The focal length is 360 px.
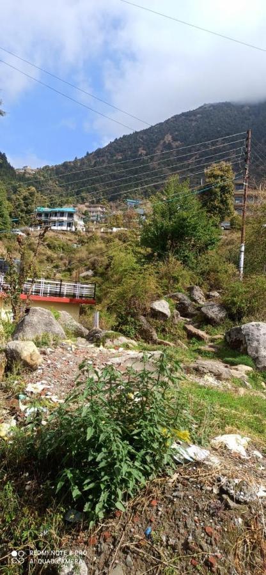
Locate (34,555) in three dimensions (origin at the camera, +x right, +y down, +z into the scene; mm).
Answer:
(-660, 1792, 2434)

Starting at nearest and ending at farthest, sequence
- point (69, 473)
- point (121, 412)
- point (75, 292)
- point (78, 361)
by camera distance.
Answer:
point (69, 473) < point (121, 412) < point (78, 361) < point (75, 292)

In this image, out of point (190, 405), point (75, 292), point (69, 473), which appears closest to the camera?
point (69, 473)

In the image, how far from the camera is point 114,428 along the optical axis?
8.51 ft

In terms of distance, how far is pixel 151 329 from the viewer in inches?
467

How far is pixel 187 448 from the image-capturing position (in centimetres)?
311

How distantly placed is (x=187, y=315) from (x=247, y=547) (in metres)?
11.8

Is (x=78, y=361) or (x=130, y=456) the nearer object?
(x=130, y=456)

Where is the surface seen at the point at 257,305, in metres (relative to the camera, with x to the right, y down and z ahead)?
(4.21, 0.60, 12.33)

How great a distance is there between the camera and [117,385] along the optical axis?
2.92 meters

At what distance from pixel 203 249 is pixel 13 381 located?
590 inches

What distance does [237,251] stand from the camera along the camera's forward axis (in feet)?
61.1

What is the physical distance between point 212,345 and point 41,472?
8.53 m

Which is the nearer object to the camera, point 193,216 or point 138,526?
point 138,526

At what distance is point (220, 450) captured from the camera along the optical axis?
10.7 feet

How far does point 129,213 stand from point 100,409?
3229cm

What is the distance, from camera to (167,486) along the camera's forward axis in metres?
2.78

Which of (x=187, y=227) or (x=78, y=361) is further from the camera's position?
(x=187, y=227)

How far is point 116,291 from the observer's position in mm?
13703

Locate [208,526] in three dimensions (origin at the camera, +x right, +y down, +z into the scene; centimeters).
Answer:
(51, 162, 246)

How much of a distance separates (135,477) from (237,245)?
18240 millimetres

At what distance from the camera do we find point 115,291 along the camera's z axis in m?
13.8

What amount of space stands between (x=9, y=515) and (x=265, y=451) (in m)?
2.31
